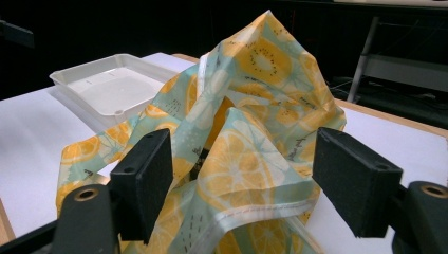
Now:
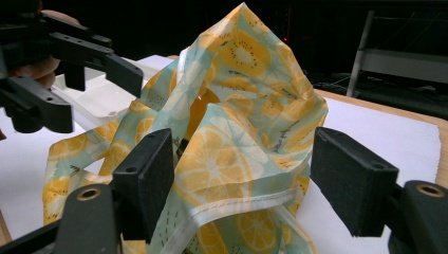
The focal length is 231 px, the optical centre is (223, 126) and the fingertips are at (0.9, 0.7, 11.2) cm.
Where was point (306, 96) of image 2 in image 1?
[328, 107]
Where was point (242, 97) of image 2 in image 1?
[255, 103]
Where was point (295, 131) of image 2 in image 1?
[311, 141]
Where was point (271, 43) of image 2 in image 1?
[294, 52]
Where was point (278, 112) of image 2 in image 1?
[294, 120]
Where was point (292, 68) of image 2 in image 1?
[315, 77]
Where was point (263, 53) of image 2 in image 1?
[285, 61]
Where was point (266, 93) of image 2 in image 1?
[281, 100]
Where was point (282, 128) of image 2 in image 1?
[299, 137]
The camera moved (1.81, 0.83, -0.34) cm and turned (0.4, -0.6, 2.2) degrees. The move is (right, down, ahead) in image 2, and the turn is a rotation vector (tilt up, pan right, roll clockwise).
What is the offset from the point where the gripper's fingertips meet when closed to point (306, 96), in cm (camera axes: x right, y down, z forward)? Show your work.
Match in image 1: (328, 107)
Lens distortion: small
Without the rotation = (328, 107) rotated by (-0.4, 0.6, -2.2) degrees = (330, 104)
Parallax in x = 330 - 306 = 24 px
Pixels from centre = 330 - 223 = 107 px
Depth = (focal length * move right - pixels from centre * move ahead) / parallax = (231 * 1.81 - 107 * (-0.34)) / 24 = (418.11 - (-36.38)) / 24 = 454.49 / 24 = 18.9 cm
Right of the camera = (x - centre x) * depth / focal length = (306 - 223) * 18.9 / 231 = 6.8 cm
Down from the camera = (y - centre y) * depth / focal length = (96 - 126) * 18.9 / 231 = -2.5 cm
Offset = (right, down, depth) - fingertips = (6.8, -2.5, 18.9) - (0.9, 0.7, 11.2) = (5.9, -3.2, 7.7) cm
If I closed now, would that point be between the fingertips? no
